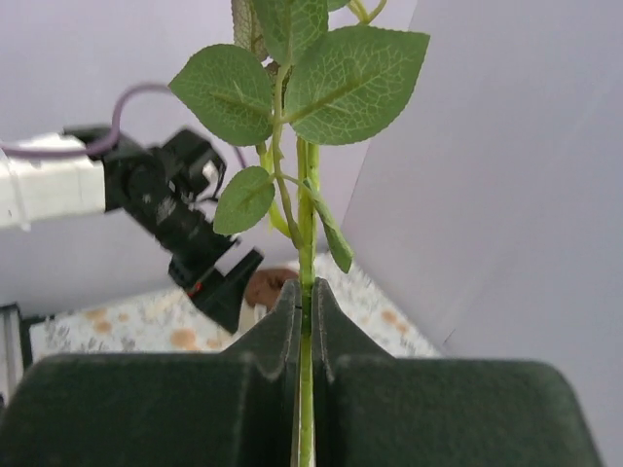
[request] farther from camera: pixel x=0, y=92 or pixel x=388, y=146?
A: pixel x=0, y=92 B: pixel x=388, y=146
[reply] B
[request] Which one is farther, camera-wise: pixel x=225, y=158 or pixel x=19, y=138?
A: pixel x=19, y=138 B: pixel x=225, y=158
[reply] B
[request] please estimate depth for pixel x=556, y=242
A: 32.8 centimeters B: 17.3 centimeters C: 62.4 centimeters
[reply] C
